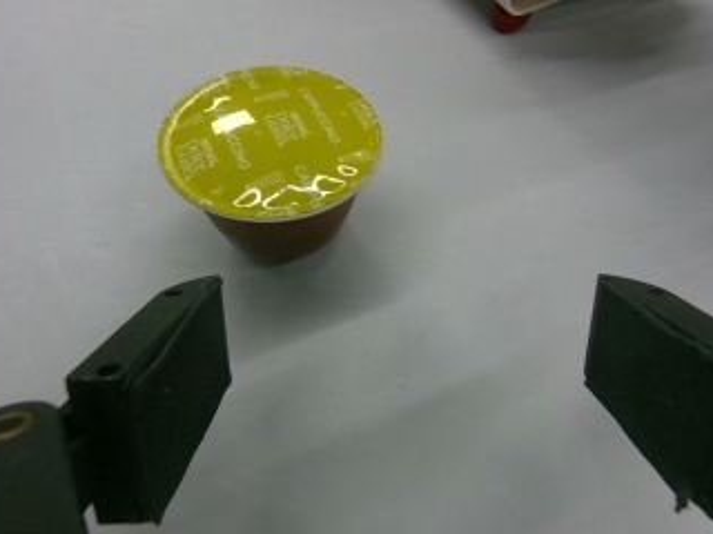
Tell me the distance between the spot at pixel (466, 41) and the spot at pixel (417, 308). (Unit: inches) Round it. 5 inches
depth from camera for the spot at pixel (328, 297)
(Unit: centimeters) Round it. 14 centimeters
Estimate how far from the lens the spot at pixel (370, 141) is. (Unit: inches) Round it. 5 inches
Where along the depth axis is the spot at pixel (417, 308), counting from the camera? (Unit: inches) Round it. 5 inches
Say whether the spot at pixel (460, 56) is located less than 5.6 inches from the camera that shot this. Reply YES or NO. NO
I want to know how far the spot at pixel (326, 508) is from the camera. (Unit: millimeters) 106 millimeters
